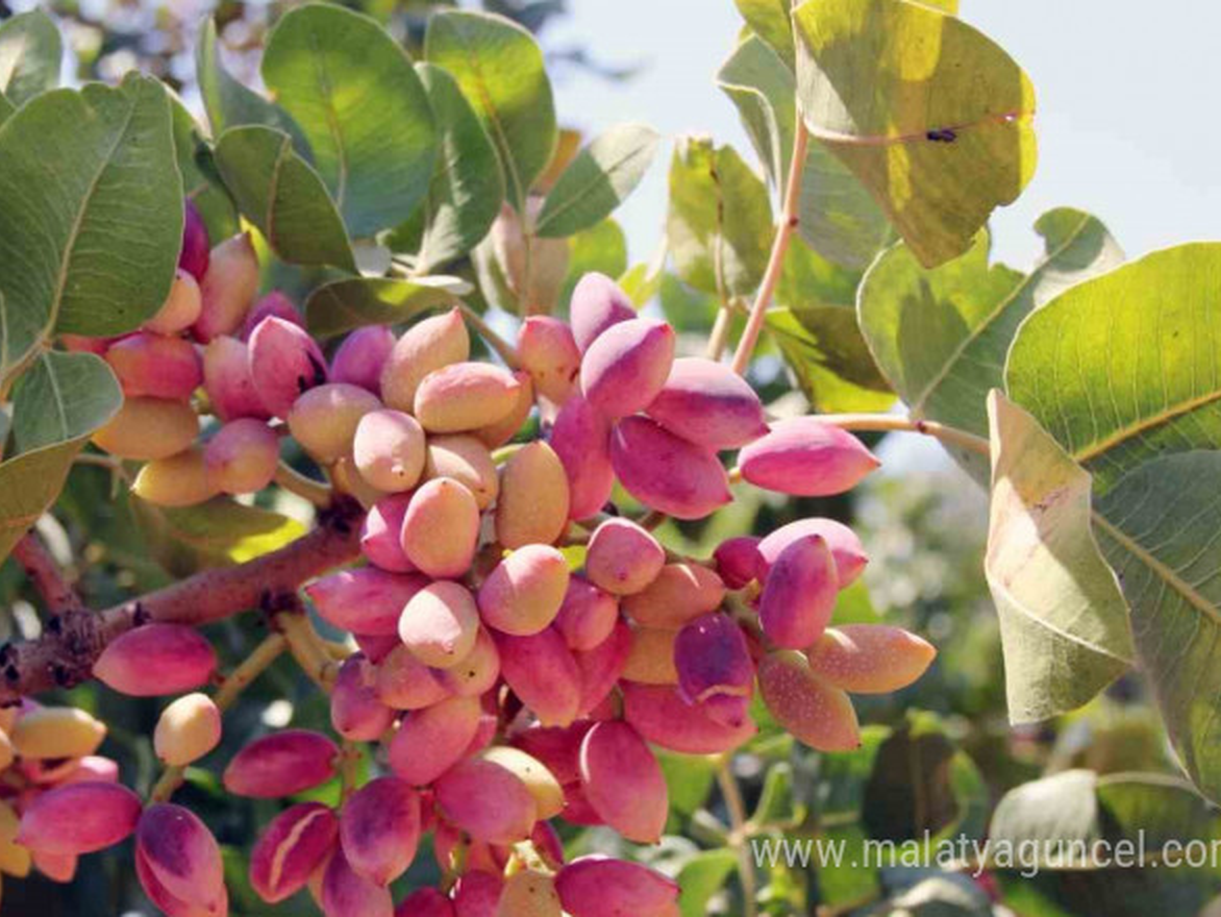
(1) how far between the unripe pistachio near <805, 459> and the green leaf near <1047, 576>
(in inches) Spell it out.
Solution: Two inches
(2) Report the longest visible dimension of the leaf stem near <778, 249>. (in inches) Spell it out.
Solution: Two inches
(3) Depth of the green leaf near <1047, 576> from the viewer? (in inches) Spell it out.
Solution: Thirteen inches
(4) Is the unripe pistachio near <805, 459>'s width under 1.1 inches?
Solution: Yes
